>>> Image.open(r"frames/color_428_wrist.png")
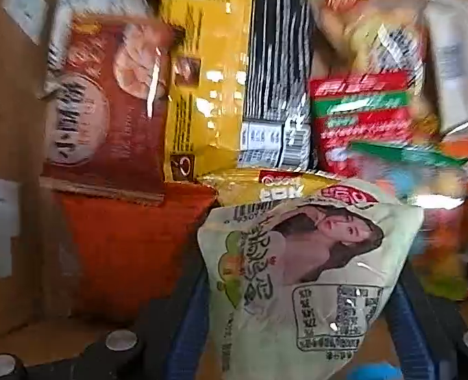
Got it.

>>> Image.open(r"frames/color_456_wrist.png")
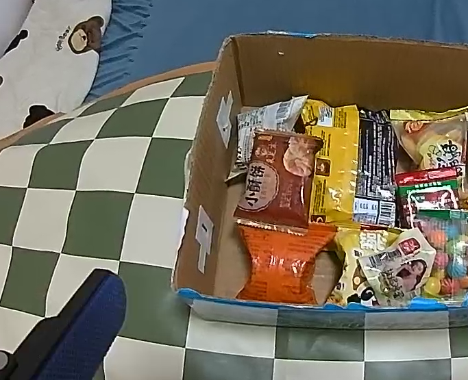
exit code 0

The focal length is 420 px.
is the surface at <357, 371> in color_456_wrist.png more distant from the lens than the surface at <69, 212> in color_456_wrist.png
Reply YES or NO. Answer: NO
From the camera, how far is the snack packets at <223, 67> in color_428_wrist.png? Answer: It's 8.7 inches away.
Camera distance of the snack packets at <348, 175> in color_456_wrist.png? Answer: Around 14.8 inches.
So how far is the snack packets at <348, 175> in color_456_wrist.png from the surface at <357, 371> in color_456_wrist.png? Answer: 7.1 inches
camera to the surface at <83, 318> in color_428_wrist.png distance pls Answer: The surface at <83, 318> in color_428_wrist.png sits about 8.9 inches away.
